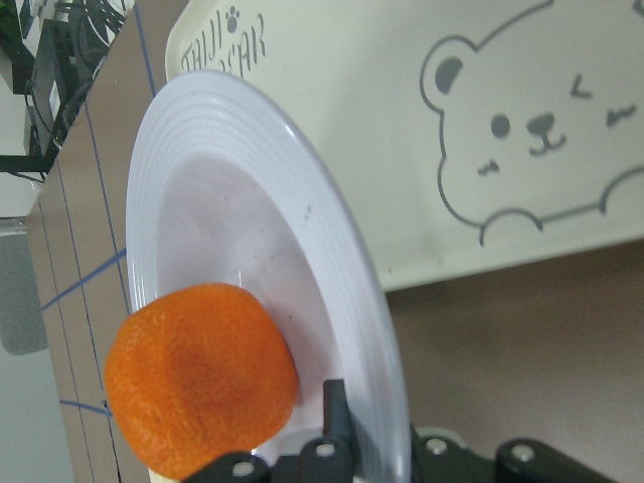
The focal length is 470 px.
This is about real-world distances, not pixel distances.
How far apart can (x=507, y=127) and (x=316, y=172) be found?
131 millimetres

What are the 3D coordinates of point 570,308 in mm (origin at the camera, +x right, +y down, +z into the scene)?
(106, 29, 202)

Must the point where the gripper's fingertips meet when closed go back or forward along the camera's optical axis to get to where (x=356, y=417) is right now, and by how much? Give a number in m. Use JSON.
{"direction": "back", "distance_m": 0.041}

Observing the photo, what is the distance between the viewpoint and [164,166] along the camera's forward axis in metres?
0.208

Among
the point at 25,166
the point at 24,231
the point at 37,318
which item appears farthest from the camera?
the point at 37,318

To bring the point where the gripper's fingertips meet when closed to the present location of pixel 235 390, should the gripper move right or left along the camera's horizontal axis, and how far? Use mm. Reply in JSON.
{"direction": "left", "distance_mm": 44}

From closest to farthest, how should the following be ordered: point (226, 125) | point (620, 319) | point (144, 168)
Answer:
point (226, 125)
point (620, 319)
point (144, 168)

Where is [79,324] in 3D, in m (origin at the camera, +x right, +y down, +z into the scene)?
(-0.469, 0.160, 0.899)

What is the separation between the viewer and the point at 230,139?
0.500 feet

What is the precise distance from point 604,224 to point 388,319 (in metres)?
0.126

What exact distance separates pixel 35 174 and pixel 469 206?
1.142 m

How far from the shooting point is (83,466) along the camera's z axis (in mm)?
1049

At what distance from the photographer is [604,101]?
7.09 inches

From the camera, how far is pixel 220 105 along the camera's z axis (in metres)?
0.152

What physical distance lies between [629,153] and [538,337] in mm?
87

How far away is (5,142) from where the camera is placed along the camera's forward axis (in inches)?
44.87

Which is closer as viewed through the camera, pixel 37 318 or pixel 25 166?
pixel 25 166

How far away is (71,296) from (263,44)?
77.9 centimetres

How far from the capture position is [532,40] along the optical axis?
0.648 feet

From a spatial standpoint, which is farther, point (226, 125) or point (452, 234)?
point (452, 234)

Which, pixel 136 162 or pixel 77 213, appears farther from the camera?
pixel 77 213

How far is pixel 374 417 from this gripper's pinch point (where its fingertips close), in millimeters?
46

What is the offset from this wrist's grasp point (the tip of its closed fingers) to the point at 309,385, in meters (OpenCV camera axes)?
(-0.018, 0.001, 0.029)

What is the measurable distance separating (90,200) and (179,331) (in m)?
0.659

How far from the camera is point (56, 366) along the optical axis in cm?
113.5

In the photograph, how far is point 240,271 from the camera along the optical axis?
0.224 metres

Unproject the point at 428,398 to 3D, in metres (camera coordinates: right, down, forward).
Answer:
(0.058, 0.088, 0.263)
